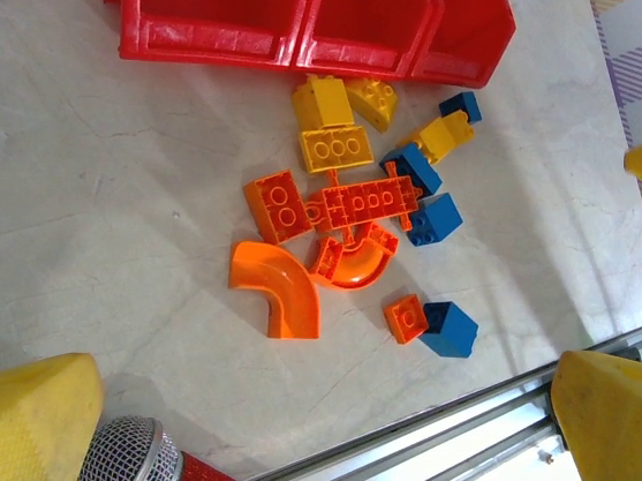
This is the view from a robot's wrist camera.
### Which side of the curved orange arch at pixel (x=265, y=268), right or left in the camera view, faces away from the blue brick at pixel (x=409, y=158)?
left

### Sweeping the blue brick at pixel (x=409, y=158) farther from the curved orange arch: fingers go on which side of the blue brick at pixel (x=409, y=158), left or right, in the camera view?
left

